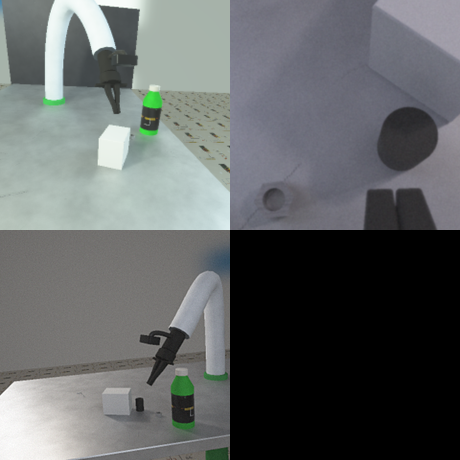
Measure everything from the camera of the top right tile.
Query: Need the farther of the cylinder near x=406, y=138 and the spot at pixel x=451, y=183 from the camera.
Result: Between the spot at pixel x=451, y=183 and the cylinder near x=406, y=138, the one that lies farther from the camera is the spot at pixel x=451, y=183.
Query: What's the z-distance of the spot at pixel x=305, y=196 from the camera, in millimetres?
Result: In camera coordinates, the spot at pixel x=305, y=196 has a depth of 191 millimetres.
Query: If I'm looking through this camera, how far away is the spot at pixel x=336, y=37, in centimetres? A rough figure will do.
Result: The depth of the spot at pixel x=336, y=37 is 21 centimetres.
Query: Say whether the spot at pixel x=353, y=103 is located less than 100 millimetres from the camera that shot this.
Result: no
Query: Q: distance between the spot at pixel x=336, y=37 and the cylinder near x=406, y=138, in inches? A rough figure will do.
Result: In the real scene, the spot at pixel x=336, y=37 and the cylinder near x=406, y=138 are separated by 3 inches, point to point.
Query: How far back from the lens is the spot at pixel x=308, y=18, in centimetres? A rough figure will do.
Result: The z-distance from the camera to the spot at pixel x=308, y=18 is 21 centimetres.
